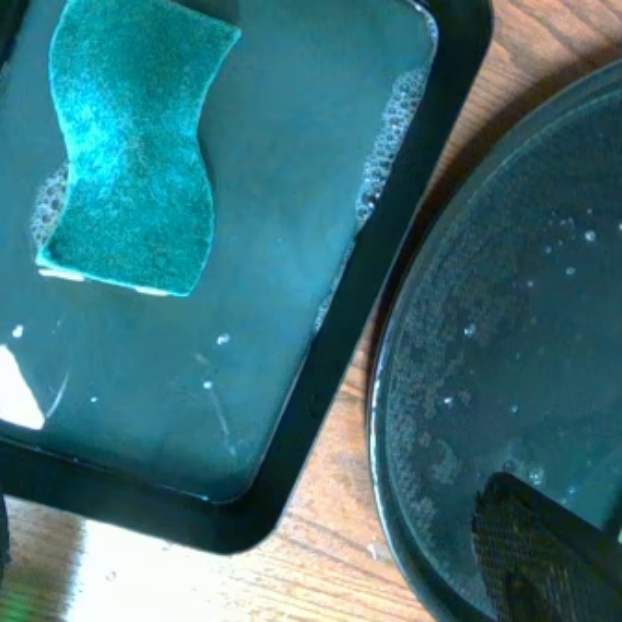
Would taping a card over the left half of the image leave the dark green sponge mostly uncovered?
No.

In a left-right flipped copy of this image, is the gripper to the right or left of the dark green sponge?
Left.

